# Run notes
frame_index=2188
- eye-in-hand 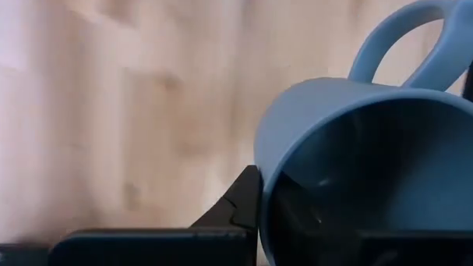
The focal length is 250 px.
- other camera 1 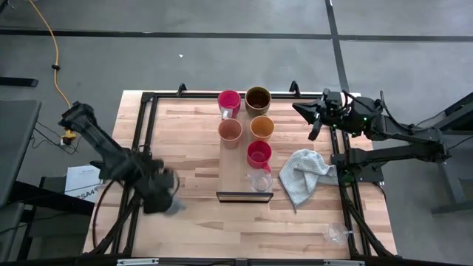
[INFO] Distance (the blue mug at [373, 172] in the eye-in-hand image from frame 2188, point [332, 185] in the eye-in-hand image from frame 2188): 23 millimeters
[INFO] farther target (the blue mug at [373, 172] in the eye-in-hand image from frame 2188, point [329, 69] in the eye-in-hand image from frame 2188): point [329, 69] in the eye-in-hand image from frame 2188
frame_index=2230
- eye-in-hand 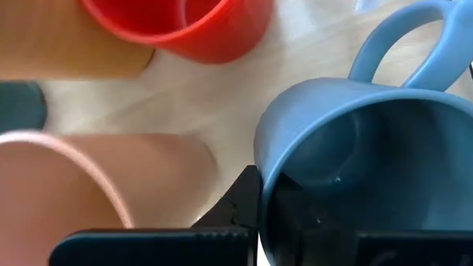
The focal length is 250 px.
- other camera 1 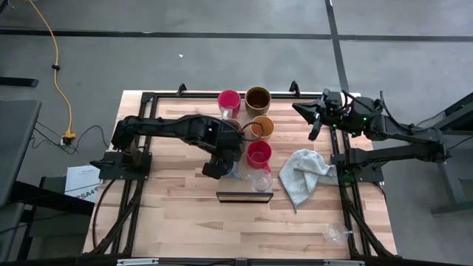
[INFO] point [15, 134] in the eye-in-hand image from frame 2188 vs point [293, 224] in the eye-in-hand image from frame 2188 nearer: point [293, 224] in the eye-in-hand image from frame 2188
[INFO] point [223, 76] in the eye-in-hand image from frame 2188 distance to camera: 220 millimeters
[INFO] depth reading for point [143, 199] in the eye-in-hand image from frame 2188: 229 millimeters
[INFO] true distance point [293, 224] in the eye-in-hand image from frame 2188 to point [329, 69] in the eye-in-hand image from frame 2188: 196 millimeters
